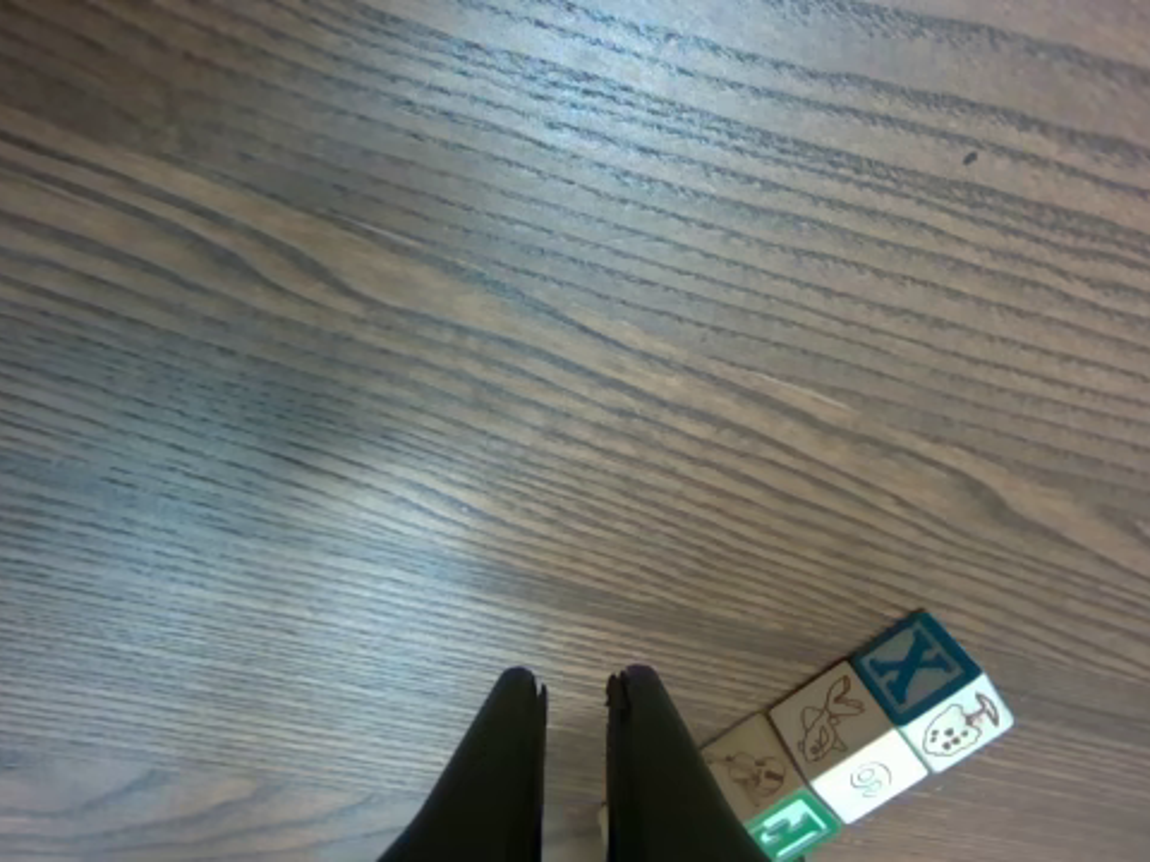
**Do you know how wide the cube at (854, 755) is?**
30 millimetres

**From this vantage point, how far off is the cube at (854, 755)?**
230 millimetres

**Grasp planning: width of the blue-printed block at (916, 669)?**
28 millimetres

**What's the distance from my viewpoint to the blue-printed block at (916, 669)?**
235 millimetres

